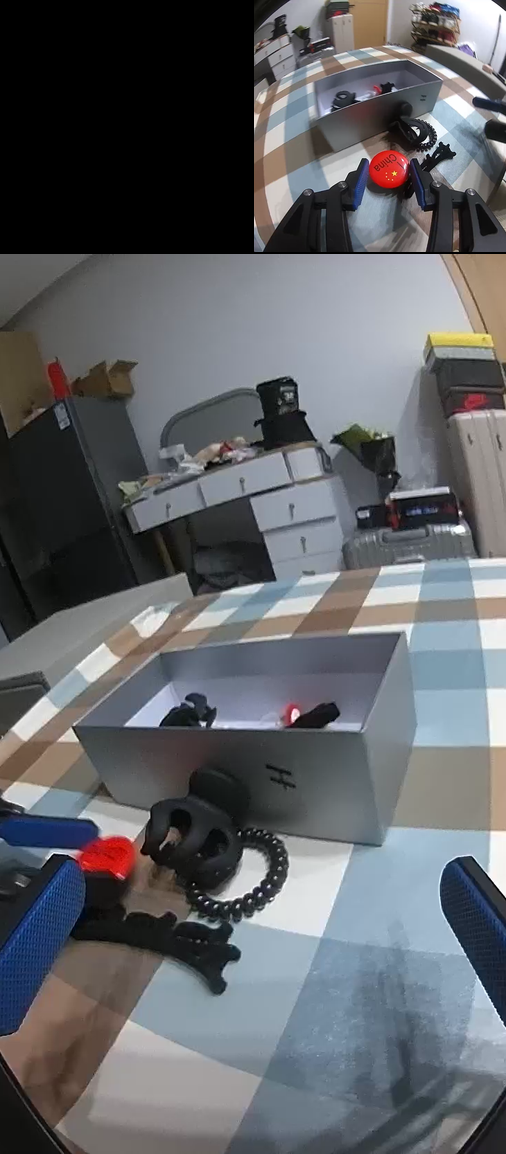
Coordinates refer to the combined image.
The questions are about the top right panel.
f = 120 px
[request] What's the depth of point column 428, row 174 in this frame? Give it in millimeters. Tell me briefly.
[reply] Point column 428, row 174 is at a depth of 85 millimeters.
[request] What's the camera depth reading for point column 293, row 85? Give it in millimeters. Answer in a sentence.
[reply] Looking through the camera, point column 293, row 85 is about 291 millimeters away.
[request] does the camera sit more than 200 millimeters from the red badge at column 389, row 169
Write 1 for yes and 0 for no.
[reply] 0
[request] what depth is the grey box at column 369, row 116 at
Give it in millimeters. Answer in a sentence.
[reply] Seen from the camera, the grey box at column 369, row 116 lies at a depth of 136 millimeters.
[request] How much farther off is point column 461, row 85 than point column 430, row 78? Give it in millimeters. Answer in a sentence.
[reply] Measured from the camera, point column 461, row 85 sits behind point column 430, row 78 by 107 millimeters.
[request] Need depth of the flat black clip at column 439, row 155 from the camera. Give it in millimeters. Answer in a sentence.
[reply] The flat black clip at column 439, row 155 appears at a camera distance of 140 millimeters.
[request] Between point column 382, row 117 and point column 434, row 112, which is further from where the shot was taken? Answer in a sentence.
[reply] From the camera's viewpoint, the farther of point column 434, row 112 and point column 382, row 117 is point column 434, row 112.
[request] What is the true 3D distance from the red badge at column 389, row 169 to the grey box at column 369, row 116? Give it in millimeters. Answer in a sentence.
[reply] distance from the red badge at column 389, row 169 to the grey box at column 369, row 116 is roughly 62 millimeters
